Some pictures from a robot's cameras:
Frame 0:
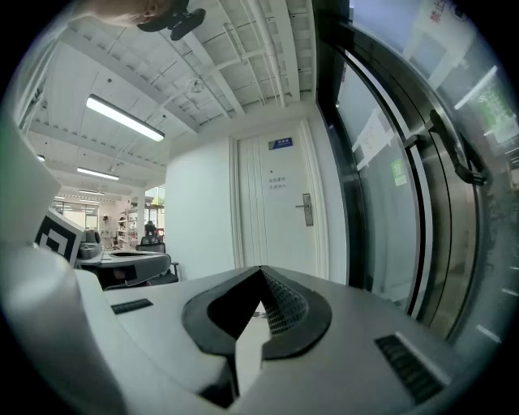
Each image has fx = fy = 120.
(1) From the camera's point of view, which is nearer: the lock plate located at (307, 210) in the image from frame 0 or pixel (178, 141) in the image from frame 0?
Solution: the lock plate located at (307, 210) in the image from frame 0
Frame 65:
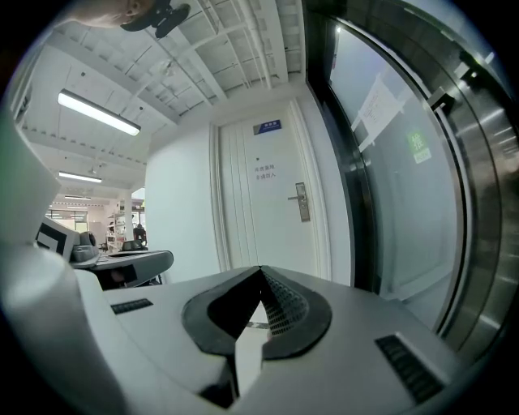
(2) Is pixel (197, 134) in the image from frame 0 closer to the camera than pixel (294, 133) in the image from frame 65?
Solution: nope
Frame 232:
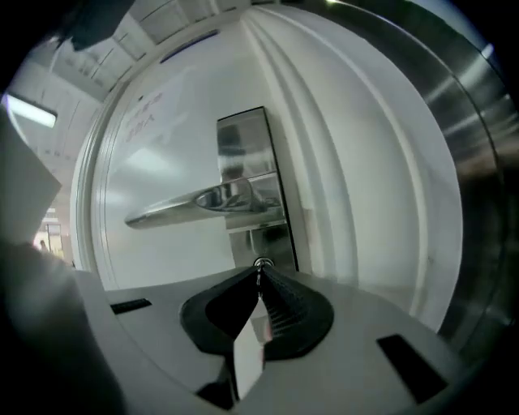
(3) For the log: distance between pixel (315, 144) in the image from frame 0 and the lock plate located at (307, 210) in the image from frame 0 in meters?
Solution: roughly 0.73 m
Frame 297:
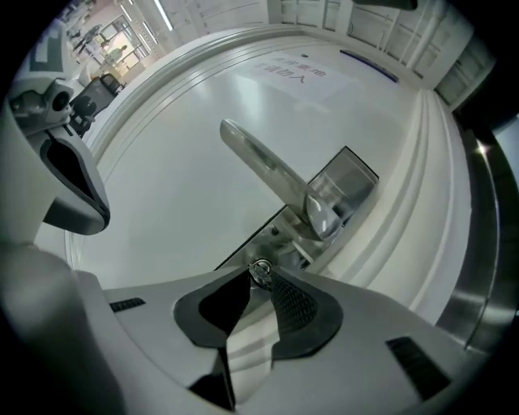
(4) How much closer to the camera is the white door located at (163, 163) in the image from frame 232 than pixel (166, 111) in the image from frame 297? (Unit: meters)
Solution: 0.07 m
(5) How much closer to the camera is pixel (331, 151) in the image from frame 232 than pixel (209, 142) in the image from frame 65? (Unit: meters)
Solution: 1.15 m
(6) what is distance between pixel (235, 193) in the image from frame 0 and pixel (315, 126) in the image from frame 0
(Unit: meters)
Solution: roughly 1.25 m
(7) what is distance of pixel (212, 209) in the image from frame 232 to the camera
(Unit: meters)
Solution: roughly 0.08 m
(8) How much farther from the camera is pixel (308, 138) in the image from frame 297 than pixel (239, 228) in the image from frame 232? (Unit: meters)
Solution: 0.03 m
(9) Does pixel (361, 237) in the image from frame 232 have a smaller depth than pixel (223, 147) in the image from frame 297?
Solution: yep
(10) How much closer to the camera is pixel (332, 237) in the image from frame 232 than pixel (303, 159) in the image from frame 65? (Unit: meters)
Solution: 0.91 m
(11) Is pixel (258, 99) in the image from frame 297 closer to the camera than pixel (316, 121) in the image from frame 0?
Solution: yep
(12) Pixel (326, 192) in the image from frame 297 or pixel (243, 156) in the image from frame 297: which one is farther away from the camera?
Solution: pixel (326, 192) in the image from frame 297
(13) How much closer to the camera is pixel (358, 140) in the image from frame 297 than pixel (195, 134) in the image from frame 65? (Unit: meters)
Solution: 1.18 m
